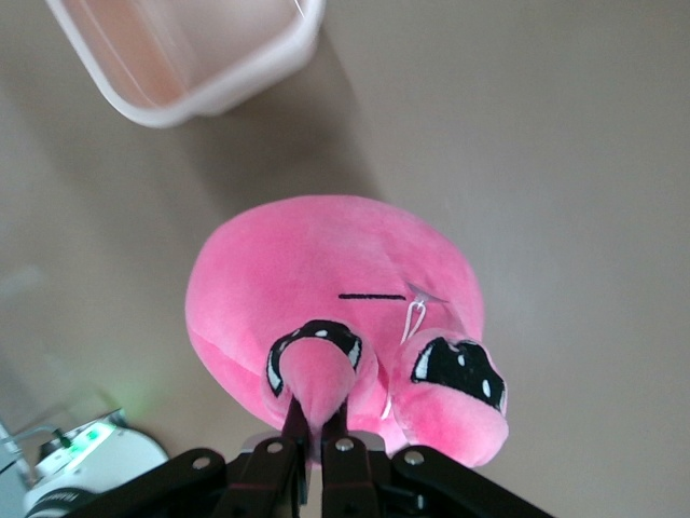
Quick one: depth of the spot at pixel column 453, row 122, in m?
0.508 meters.
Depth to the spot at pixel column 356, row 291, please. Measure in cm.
21.0 centimeters.
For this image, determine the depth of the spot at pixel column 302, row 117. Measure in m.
0.524 meters.
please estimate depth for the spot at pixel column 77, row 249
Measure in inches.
23.3 inches.
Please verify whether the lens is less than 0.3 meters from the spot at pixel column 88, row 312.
Nope.
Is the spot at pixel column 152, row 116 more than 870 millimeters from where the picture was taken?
Nope.
